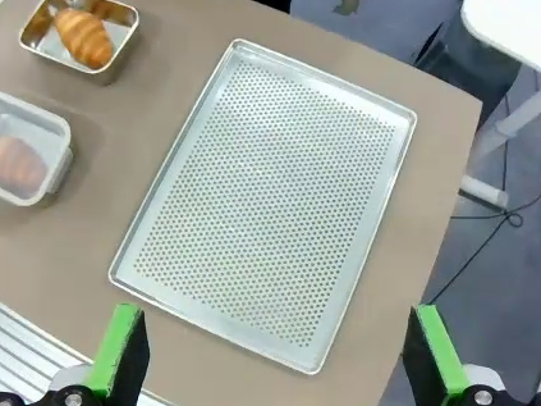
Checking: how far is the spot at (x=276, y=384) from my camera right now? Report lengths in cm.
About 58.0 cm.
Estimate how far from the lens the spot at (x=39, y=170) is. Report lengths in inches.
About 24.2 in.
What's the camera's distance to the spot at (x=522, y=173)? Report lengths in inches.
About 63.8 in.
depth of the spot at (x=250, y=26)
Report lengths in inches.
About 27.6 in.
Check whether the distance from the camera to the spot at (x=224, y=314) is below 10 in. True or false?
False.
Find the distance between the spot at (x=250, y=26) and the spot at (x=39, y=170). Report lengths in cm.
About 39.4 cm.
